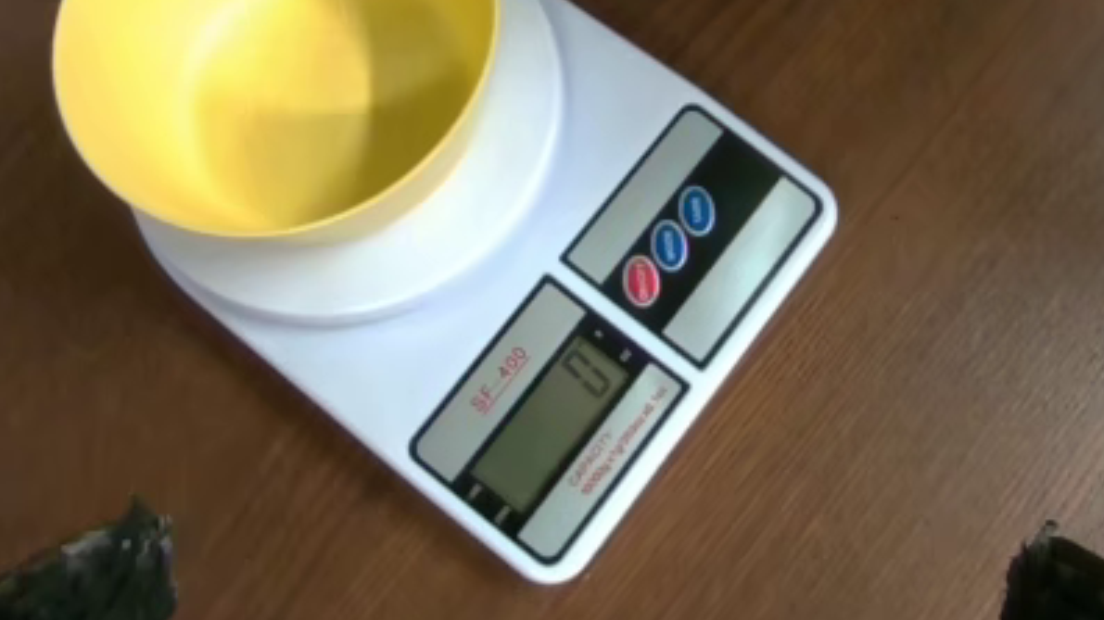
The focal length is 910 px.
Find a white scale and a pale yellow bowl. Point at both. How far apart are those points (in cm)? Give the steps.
White scale: pixel (518, 337), depth ≈ 27.5 cm
Pale yellow bowl: pixel (276, 40), depth ≈ 28.3 cm
Gap in the image plane ≈ 12.1 cm
Depth gap = 28.3 - 27.5 = 0.8 cm
Distance = √(gap in the image plane² + depth gap²) = √(12.1² + 0.8²) = 12.1 cm
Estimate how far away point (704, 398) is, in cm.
27.5
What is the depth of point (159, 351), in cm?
30.1
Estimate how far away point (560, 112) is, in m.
0.285
